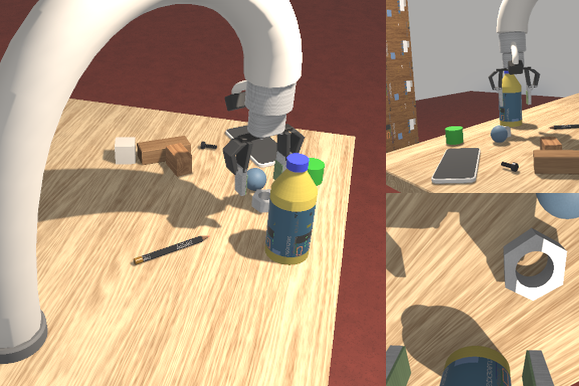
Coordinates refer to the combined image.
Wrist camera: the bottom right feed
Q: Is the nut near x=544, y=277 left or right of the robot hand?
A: right
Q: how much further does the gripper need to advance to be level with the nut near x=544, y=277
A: 6 cm
